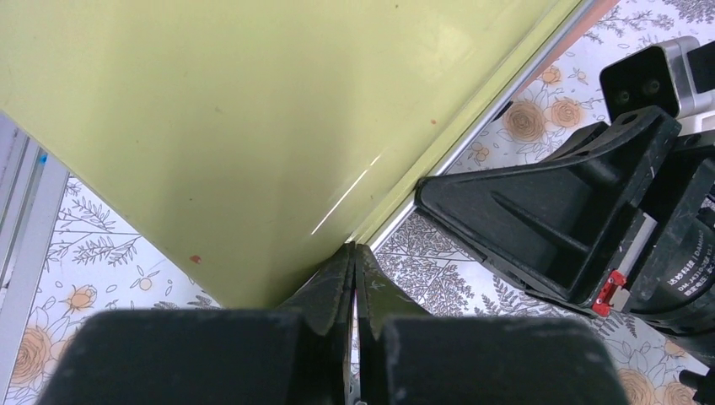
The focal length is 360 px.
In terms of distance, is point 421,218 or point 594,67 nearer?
point 421,218

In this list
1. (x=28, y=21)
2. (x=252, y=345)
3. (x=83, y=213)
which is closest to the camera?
(x=252, y=345)

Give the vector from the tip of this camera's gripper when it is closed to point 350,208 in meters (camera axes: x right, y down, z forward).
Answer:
(-0.001, -0.018, -0.014)

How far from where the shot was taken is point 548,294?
6.52 inches

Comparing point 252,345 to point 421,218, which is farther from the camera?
point 421,218

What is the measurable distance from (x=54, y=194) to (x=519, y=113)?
0.405 metres

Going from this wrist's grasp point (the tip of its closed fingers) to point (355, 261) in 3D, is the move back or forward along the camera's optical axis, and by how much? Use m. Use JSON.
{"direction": "back", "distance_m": 0.028}

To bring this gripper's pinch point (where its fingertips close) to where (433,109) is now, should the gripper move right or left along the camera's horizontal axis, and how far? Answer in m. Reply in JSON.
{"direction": "right", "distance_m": 0.031}

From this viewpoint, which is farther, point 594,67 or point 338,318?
point 594,67

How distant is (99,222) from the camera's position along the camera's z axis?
0.943ft

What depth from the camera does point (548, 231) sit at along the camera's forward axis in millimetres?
163

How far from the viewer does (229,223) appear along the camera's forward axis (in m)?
0.124

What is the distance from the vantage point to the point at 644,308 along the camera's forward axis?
179 mm

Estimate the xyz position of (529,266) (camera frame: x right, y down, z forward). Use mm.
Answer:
(77, 27, 162)

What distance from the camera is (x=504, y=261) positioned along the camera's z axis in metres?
0.166

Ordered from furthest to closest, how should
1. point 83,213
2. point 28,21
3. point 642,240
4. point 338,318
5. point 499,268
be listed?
point 83,213 → point 499,268 → point 642,240 → point 28,21 → point 338,318

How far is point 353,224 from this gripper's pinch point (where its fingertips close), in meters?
0.017

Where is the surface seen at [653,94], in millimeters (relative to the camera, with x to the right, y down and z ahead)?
(161, -61, 196)

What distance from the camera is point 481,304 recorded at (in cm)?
29.0

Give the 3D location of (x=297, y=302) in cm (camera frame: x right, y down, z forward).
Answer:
(-1.5, 2.3, 8.6)

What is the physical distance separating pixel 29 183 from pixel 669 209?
1.457ft

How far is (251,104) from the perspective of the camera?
0.123 meters

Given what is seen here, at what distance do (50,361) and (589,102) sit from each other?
1.622ft

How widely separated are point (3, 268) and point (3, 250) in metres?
0.016

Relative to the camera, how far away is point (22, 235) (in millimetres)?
295

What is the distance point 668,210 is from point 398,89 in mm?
128
